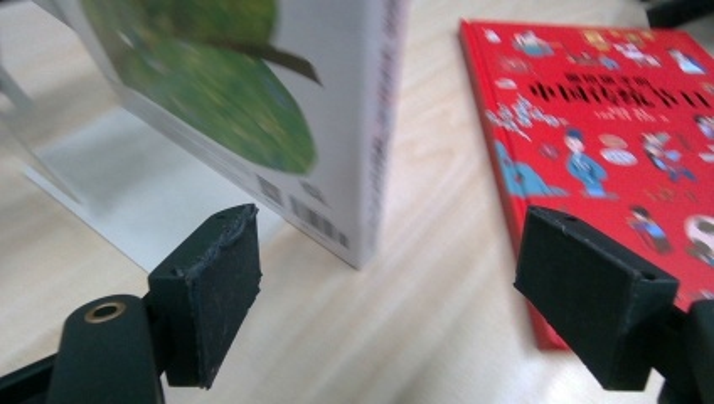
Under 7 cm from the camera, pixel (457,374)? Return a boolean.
false
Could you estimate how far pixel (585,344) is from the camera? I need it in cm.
roughly 7.6 cm
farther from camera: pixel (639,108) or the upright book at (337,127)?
pixel (639,108)
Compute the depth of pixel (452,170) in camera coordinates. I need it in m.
roughly 0.198 m
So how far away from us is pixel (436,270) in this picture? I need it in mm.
roughly 161 mm
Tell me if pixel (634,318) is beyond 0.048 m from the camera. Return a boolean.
true
